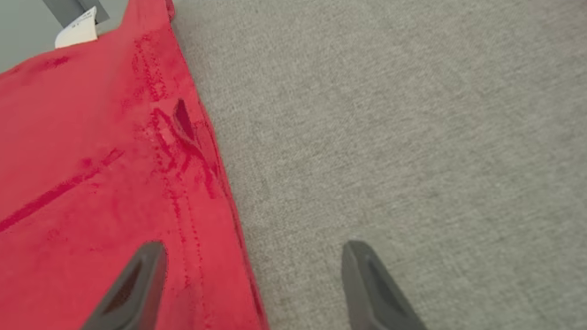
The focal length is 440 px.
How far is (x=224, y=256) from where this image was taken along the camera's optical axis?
0.394 ft

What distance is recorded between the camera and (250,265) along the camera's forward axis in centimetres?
12.0

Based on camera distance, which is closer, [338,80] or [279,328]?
[279,328]

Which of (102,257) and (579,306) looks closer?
(579,306)

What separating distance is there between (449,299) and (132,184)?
10.8 centimetres

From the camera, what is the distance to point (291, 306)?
4.39 inches

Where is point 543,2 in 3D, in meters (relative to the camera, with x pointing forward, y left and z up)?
(0.170, -0.087, 0.057)

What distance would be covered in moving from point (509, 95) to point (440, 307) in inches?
2.89

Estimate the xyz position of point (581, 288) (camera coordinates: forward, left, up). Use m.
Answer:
(0.101, -0.064, -0.028)

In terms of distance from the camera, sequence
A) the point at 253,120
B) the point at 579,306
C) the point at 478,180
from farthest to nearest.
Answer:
the point at 253,120, the point at 478,180, the point at 579,306

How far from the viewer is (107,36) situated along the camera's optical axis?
0.251 metres

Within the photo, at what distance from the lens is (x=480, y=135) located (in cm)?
13.5

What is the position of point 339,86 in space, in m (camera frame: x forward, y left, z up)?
(0.166, -0.016, 0.028)

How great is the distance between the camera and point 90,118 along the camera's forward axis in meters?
0.193

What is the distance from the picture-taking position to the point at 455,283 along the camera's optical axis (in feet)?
0.352

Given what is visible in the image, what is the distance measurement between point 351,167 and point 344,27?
3.08 inches

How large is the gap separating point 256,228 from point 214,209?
14 millimetres

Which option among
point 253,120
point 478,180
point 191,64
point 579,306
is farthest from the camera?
point 191,64

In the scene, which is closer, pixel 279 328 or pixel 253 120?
pixel 279 328

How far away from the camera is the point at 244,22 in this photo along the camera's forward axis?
22.1 centimetres

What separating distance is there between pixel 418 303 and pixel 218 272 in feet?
0.170

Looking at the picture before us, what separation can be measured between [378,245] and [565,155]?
55 millimetres

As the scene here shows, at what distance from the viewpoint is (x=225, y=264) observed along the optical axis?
4.65 inches
